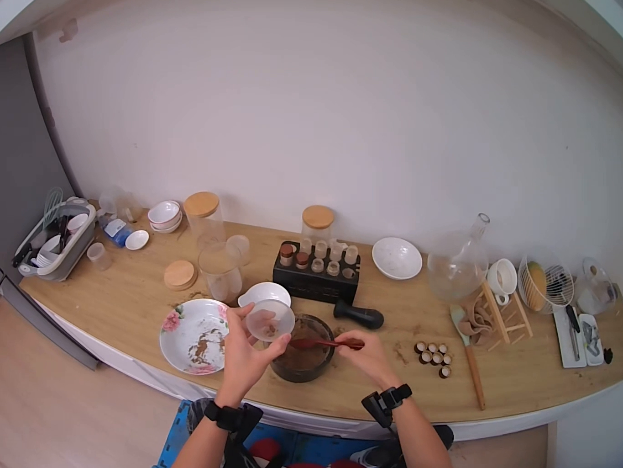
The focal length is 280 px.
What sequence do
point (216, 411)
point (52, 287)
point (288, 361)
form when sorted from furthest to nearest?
point (52, 287) → point (288, 361) → point (216, 411)

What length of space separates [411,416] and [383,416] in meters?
0.072

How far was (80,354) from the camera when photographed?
965 millimetres

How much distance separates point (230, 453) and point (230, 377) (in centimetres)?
33.6

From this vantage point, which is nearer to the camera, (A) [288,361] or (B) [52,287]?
(A) [288,361]

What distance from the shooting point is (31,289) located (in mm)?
608

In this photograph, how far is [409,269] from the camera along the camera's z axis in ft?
2.509

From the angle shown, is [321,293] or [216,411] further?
[321,293]

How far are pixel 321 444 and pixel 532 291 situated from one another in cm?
94.2

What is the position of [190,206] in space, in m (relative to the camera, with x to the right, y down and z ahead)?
(-0.327, -0.073, 0.712)

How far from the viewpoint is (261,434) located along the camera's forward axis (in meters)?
0.930

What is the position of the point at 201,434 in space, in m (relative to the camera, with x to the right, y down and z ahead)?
(-0.145, 0.285, 0.299)

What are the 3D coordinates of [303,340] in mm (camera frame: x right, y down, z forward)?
(-12, 220, 556)

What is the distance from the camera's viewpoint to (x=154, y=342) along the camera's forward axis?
0.579 m

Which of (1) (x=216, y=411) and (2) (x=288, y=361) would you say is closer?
(1) (x=216, y=411)

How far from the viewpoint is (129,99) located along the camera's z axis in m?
0.649

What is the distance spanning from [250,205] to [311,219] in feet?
0.704

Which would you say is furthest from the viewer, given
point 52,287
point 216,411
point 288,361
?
point 52,287

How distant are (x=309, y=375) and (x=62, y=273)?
82.4 cm

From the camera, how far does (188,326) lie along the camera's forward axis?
2.034 feet

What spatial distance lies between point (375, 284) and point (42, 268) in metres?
1.003

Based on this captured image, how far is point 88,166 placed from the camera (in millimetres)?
754

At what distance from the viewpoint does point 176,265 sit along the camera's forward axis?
28.61 inches
